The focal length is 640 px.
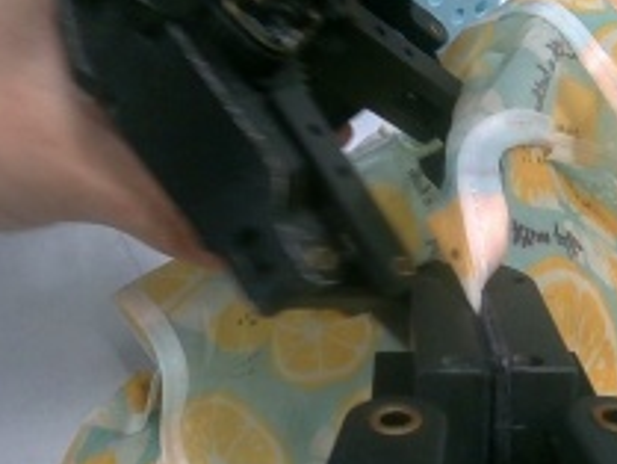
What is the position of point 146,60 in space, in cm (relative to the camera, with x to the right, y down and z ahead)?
(-2.7, -2.9, 11.8)

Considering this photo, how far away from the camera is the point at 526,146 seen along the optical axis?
0.517 feet

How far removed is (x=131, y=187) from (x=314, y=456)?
11.0 centimetres

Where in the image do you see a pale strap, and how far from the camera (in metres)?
[612,104], 0.160 metres

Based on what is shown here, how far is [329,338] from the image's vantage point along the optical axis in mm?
229

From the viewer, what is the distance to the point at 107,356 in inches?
10.30

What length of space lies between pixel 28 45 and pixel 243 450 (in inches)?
5.28

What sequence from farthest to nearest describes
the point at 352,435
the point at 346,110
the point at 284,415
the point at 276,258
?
the point at 284,415 → the point at 346,110 → the point at 276,258 → the point at 352,435

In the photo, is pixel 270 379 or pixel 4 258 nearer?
pixel 270 379

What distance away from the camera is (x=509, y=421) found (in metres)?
0.076

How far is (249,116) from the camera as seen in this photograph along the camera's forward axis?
11.9 centimetres

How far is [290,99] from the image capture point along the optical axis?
5.22 inches

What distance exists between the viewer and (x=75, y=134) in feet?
0.465

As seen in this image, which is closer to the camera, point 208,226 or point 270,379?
point 208,226

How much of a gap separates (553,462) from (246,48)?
0.301ft

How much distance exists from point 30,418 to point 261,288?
181 mm

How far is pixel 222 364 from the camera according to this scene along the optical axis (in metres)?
0.227

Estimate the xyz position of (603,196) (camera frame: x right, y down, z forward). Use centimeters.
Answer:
(7.9, -1.0, 16.3)
